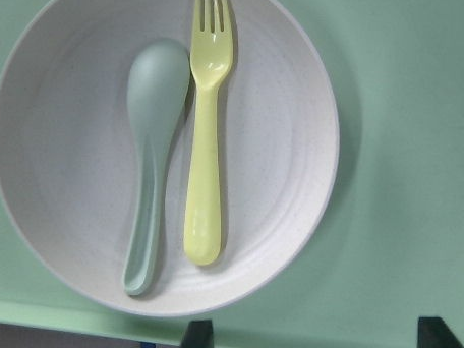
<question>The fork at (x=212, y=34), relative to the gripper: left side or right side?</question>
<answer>The side of the gripper that the fork at (x=212, y=34) is on is the left.</answer>
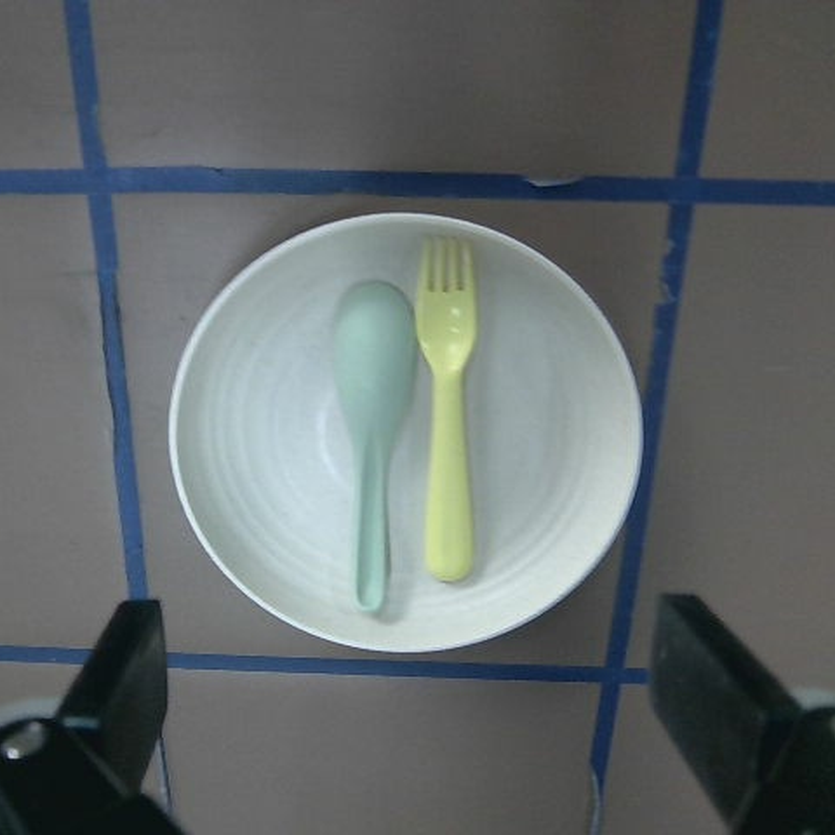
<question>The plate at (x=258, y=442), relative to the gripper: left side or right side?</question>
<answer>The side of the gripper that the plate at (x=258, y=442) is on is the left.</answer>
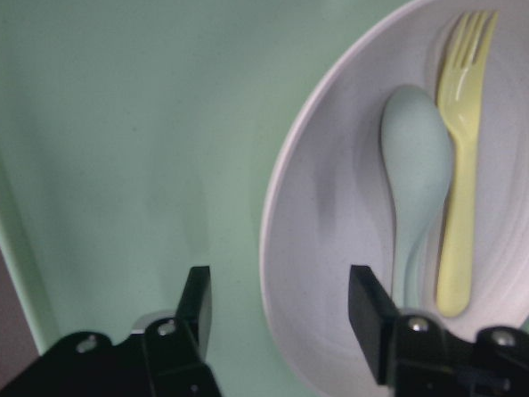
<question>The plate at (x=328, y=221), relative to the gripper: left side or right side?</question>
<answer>The side of the gripper that the plate at (x=328, y=221) is on is the right.</answer>
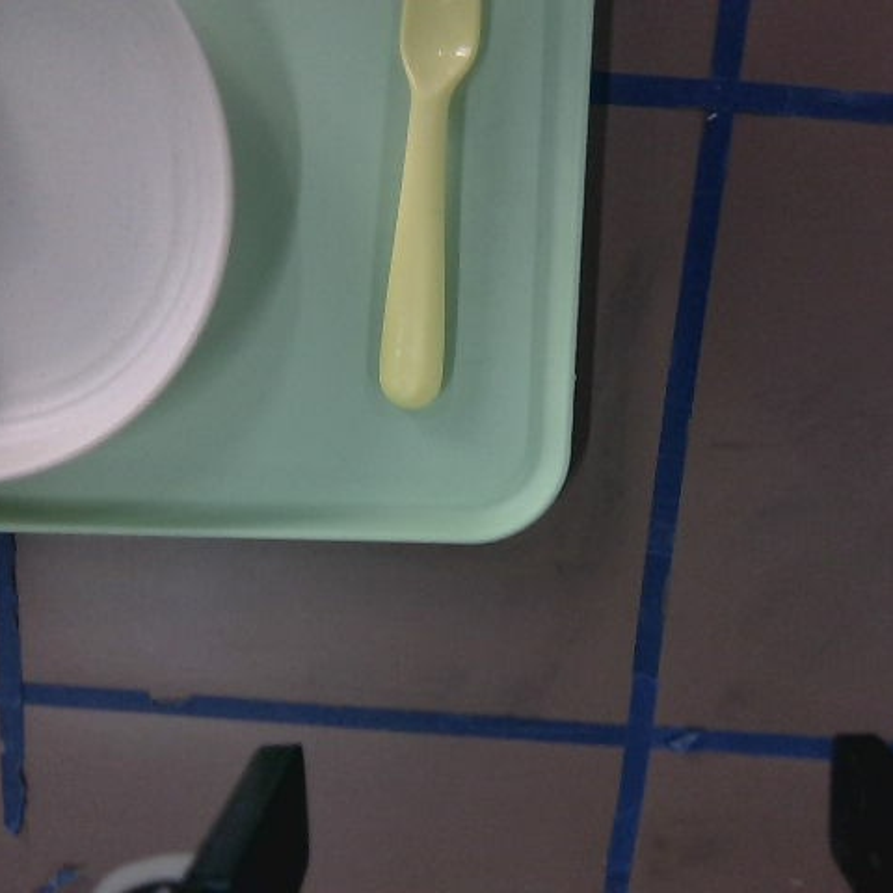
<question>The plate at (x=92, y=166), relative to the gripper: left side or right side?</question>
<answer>The side of the gripper that the plate at (x=92, y=166) is on is the left.</answer>
